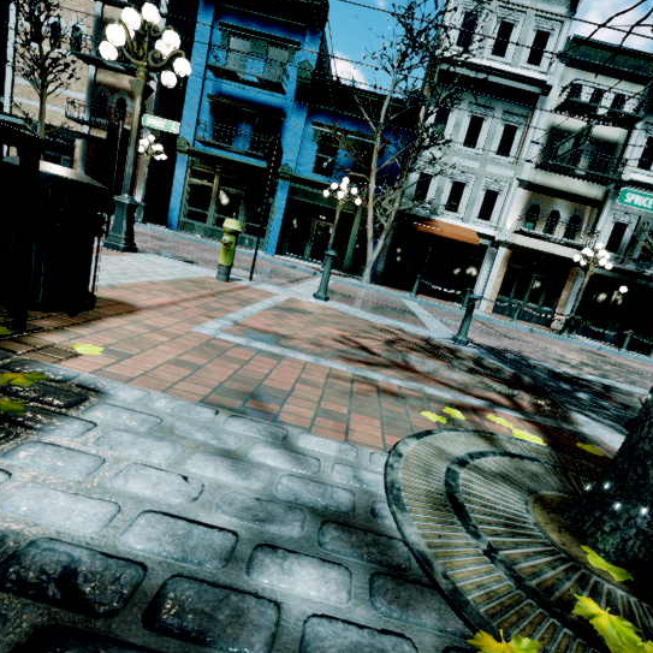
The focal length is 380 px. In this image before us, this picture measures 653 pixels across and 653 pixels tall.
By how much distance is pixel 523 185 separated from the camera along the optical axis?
1779 centimetres

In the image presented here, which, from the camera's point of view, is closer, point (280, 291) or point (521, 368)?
point (521, 368)

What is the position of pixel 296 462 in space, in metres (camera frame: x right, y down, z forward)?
(-0.12, 0.55, 1.55)

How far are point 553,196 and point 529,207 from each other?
115 cm

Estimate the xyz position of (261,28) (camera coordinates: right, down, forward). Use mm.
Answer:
(-2888, -13362, 17880)

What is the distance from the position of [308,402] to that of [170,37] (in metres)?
6.42

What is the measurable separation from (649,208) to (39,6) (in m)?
21.7

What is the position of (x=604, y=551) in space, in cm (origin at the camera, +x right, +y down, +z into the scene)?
(103, 84, 137)

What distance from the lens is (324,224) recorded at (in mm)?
19815

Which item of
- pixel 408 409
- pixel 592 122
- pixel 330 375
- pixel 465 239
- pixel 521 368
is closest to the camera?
pixel 408 409

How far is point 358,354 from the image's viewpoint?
3.69m

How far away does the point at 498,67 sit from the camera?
55.6 ft

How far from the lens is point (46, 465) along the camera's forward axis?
1205 mm

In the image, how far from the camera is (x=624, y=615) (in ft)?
3.67

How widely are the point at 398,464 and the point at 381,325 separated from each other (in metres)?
4.95

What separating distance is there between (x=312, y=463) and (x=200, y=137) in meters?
19.9

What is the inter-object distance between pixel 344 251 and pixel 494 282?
7477 millimetres

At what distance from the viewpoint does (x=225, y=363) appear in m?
2.55

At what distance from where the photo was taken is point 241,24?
17933 millimetres

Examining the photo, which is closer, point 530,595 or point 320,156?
point 530,595

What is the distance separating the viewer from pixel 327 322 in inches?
192

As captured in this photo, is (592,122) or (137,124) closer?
(137,124)

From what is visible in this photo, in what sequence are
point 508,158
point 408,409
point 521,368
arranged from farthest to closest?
point 508,158 > point 521,368 > point 408,409
